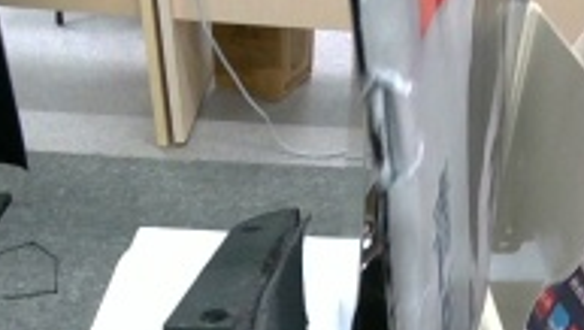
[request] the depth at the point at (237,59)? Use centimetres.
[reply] 189.9 cm
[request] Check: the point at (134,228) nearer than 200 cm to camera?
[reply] yes
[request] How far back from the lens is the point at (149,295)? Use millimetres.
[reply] 342 mm
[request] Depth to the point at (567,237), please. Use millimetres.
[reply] 220 mm
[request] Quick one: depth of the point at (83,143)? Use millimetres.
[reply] 1733 mm
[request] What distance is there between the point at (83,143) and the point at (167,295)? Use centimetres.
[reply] 146.4 cm
